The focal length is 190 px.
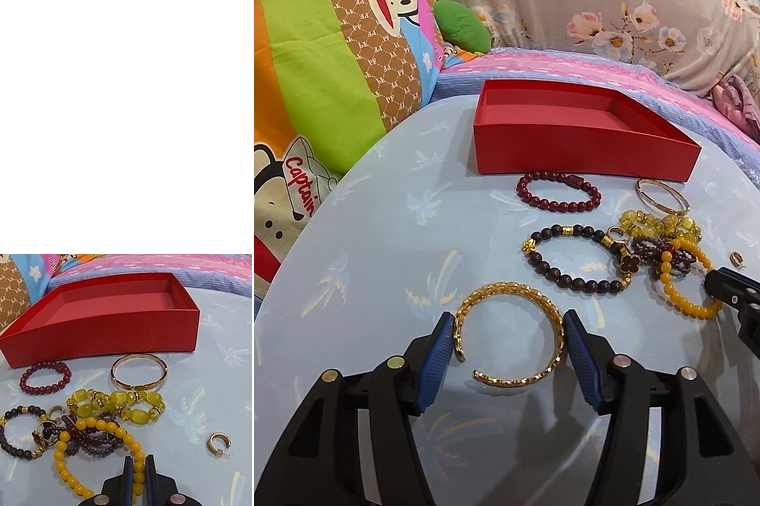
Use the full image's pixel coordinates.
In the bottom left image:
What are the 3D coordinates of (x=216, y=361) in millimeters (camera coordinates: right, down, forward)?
(96, -23, 191)

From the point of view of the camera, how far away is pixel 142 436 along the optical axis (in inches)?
5.41

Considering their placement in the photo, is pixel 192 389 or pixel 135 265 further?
pixel 135 265

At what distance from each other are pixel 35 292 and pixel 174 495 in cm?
58.5

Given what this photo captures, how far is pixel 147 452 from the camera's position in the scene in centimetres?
12.8

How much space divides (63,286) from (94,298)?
0.257 ft

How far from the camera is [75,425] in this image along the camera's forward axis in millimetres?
132

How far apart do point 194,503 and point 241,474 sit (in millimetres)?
69

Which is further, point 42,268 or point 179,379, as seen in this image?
point 42,268

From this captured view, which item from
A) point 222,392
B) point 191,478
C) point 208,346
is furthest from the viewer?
point 208,346

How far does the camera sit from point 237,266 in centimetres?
62.3

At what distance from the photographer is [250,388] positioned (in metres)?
0.159

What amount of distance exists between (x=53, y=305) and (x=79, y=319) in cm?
21.7

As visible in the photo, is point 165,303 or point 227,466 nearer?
point 227,466

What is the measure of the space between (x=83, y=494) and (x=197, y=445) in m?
0.087

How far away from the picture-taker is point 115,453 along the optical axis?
130 millimetres

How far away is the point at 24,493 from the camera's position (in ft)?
0.365

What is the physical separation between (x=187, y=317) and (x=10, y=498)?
0.223 m

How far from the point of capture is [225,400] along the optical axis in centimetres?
15.2

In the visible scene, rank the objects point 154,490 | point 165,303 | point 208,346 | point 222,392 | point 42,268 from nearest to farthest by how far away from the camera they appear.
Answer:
point 154,490
point 222,392
point 208,346
point 165,303
point 42,268

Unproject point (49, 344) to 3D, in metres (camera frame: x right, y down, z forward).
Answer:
(-0.087, -0.044, 0.206)

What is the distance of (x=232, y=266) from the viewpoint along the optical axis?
0.601 metres

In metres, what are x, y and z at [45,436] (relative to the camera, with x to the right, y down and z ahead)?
(-0.066, 0.044, 0.142)
